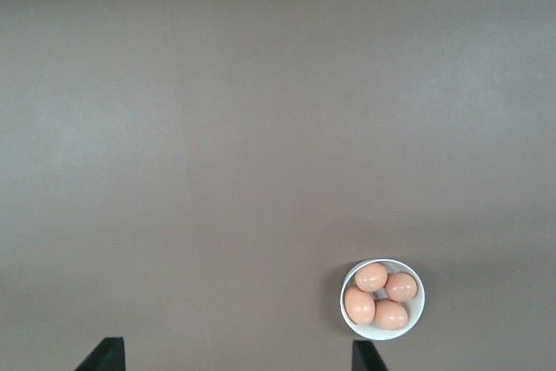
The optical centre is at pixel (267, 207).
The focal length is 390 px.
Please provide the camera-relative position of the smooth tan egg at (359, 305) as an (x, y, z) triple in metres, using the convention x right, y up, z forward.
(0.129, -0.137, 0.540)
